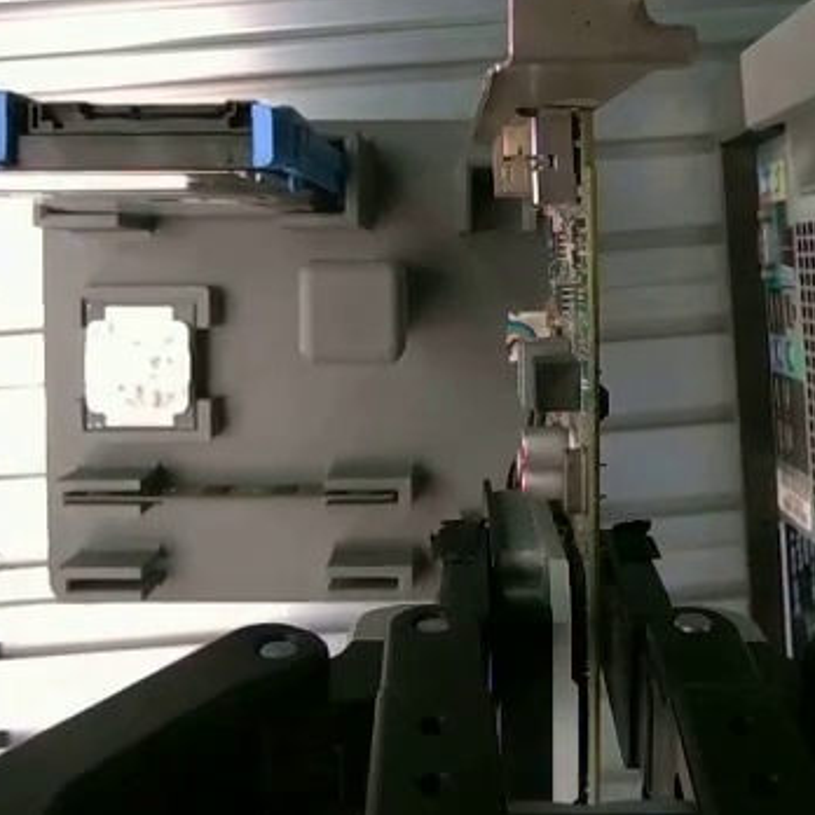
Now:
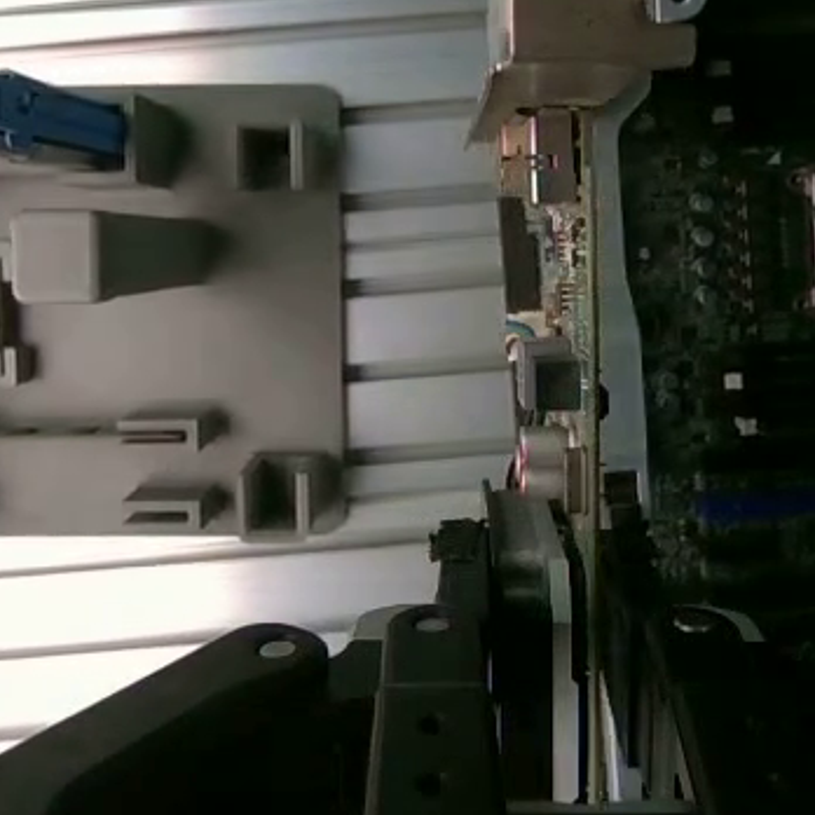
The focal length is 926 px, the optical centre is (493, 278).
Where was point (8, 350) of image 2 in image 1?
[202, 402]
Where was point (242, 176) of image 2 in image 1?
[469, 218]
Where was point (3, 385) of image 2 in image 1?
[195, 439]
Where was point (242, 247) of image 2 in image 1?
[454, 293]
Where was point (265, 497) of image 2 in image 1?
hidden
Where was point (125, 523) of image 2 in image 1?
[328, 589]
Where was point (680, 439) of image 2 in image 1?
out of view
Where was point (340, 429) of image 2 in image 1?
hidden
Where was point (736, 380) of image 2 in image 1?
out of view
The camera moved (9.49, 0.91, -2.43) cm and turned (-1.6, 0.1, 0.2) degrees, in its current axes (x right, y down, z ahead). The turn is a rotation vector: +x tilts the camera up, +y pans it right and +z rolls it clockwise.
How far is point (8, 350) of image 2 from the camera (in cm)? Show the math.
Match in image 1: (202, 402)
Lens distortion: small
Corrected for the turn = (202, 402) rotated by (1.6, -0.1, -0.2) degrees = (202, 377)
Shift in x = 202 − 8 = 194 px
Pixels from centre = 202 − 493 = -291 px
Depth = (focal length × move right − pixels from centre × move ahead) ÷ shift = (926 × 9.49 − (-291) × (-2.43)) ÷ 194 = (8787.74 − 707.13) ÷ 194 = 8080.61 ÷ 194 = 41.7 cm
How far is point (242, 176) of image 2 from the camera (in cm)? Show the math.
Match in image 1: (469, 218)
Lens distortion: small
Corrected for the turn = (469, 218) rotated by (1.6, -0.1, -0.2) degrees = (467, 192)
Shift in x = 467 − 242 = 225 px
Pixels from centre = 467 − 493 = -26 px
Depth = (focal length × move right − pixels from centre × move ahead) ÷ shift = (926 × 9.49 − (-26) × (-2.43)) ÷ 225 = (8787.74 − 63.18) ÷ 225 = 8724.56 ÷ 225 = 38.8 cm
